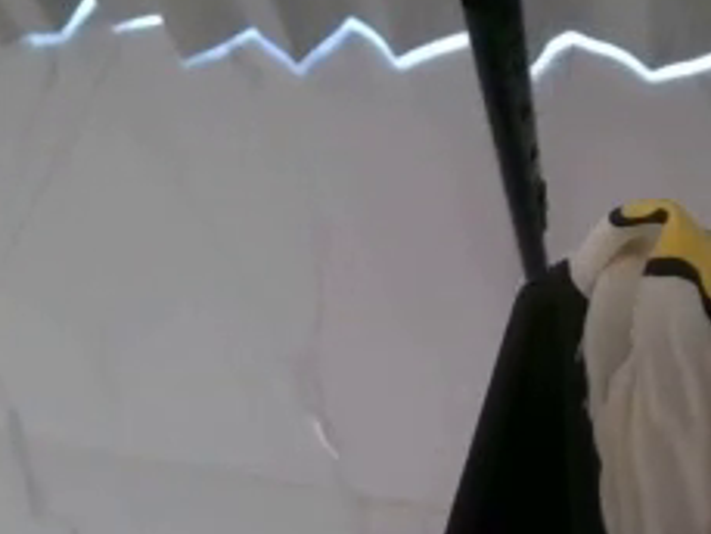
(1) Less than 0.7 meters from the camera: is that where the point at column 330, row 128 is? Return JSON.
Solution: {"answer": false}
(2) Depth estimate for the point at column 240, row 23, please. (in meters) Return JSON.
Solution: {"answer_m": 1.69}
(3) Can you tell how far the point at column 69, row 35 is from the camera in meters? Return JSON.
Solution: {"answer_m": 1.83}
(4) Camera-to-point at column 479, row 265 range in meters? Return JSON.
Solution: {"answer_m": 1.41}
